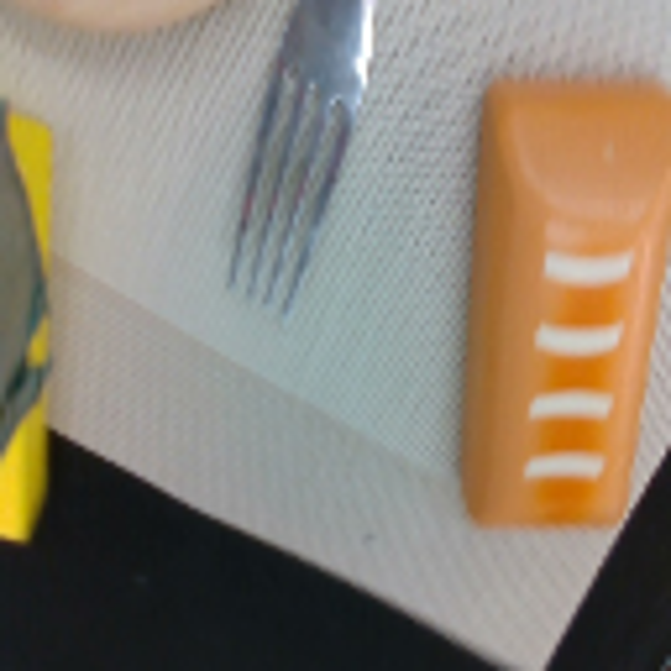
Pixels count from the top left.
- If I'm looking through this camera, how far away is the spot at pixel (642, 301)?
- The spot at pixel (642, 301) sits about 16.4 centimetres away.
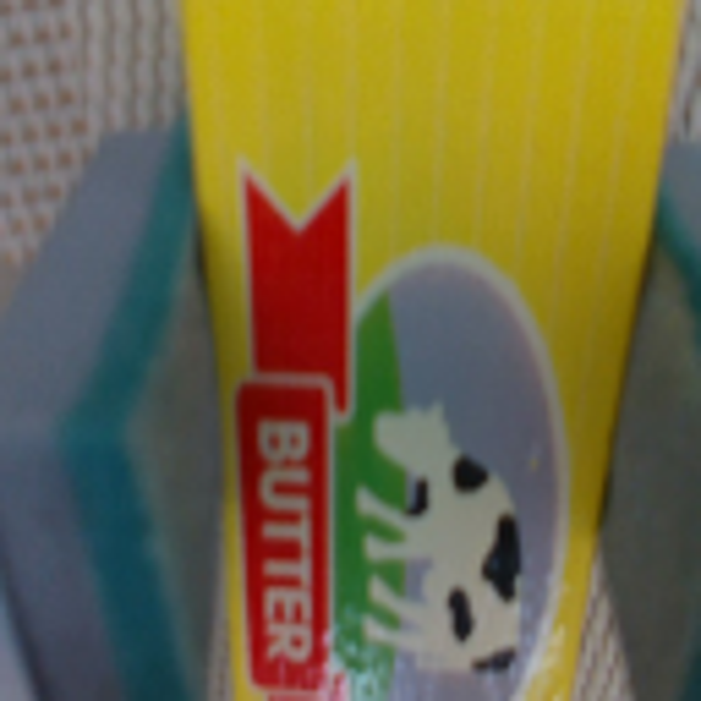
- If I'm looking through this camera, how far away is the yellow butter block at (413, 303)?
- The yellow butter block at (413, 303) sits about 6.2 centimetres away.
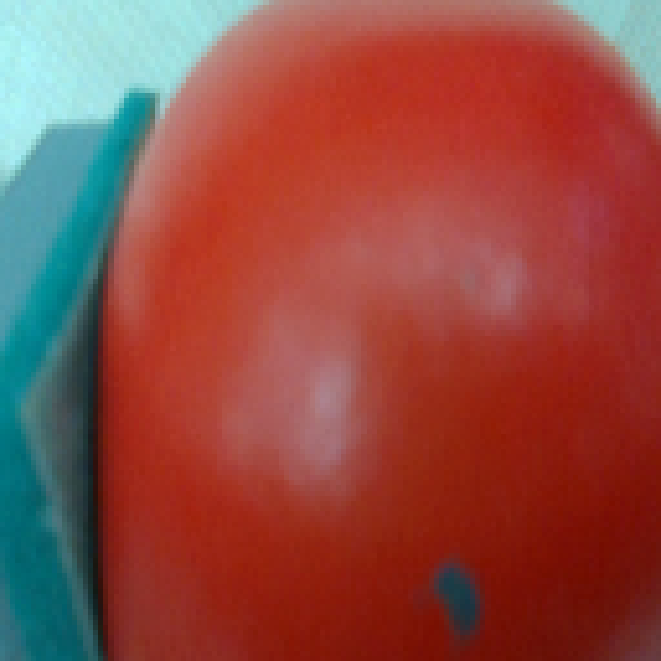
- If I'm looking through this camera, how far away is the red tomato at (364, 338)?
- The red tomato at (364, 338) sits about 4.6 centimetres away.
